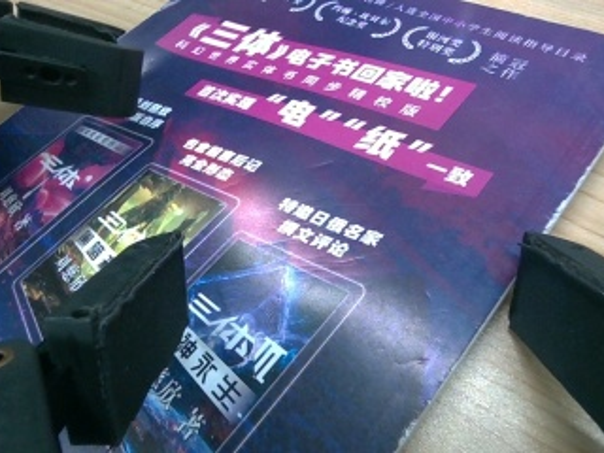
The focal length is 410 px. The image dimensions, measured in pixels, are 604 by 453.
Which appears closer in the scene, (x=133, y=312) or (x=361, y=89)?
(x=133, y=312)

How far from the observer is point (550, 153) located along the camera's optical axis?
0.111 metres

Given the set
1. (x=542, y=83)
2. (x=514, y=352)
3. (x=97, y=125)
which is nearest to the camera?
(x=514, y=352)

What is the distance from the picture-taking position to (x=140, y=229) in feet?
0.399

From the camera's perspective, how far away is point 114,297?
2.60 inches

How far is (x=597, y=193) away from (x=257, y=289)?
97 mm

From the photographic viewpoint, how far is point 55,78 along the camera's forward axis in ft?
0.413

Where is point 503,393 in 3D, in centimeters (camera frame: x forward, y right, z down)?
(9.0, 4.5, 3.7)

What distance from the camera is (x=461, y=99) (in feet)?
0.419

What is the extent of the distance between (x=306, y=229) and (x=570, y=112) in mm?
84

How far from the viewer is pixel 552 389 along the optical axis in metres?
0.088

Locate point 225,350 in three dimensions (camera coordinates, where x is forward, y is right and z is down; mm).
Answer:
(101, -19, 30)

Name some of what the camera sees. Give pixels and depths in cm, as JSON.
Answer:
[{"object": "magazine", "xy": [308, 170], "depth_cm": 12.5}]

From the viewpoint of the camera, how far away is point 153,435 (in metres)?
0.094

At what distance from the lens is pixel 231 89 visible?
0.506ft

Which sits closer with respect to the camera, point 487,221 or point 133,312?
point 133,312

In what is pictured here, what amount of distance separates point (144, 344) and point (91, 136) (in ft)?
0.371

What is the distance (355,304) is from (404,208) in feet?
0.100
